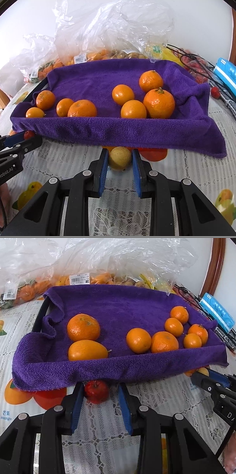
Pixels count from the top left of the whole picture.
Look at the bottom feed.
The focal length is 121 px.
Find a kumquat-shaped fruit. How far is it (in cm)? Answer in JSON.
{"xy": [87, 352], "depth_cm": 11.8}
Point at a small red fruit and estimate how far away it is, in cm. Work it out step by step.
Location: (96, 391)
Edges: (84, 392), (109, 392)
Size in the image = 109 - 84 = 25 px
Physical size ≈ 2.3 cm
Depth = focal length * physical size / size in the image = 121 * 2.3 / 25 = 11.1 cm
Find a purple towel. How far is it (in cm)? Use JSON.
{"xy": [122, 307], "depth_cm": 23.4}
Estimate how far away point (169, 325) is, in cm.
17.9
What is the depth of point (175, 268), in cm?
17.2
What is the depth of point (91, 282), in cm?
27.5
